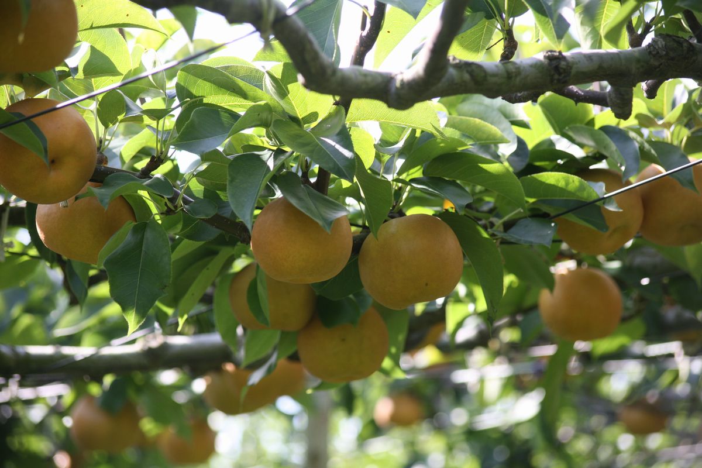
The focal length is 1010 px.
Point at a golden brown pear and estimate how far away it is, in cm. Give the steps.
Position in the image: (410, 261)
Edges: (361, 278), (459, 245)
Span in the image = sqrt((459 - 361)**2 + (278 - 245)**2) = 103 px
Actual span ~ 9.4 cm
Distance from the camera = focal length * actual span / span in the image = 1010 * 9.4 / 103 = 92.2 cm
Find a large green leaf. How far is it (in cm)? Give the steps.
Position in the image: (140, 271)
Edges: (128, 333), (152, 219)
Span in the image = sqrt((152 - 128)**2 + (333 - 219)**2) = 116 px
Actual span ~ 10.4 cm
Distance from the camera = focal length * actual span / span in the image = 1010 * 10.4 / 116 = 90.6 cm
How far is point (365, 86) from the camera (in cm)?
77.6
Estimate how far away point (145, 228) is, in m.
0.916
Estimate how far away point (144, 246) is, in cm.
90.6
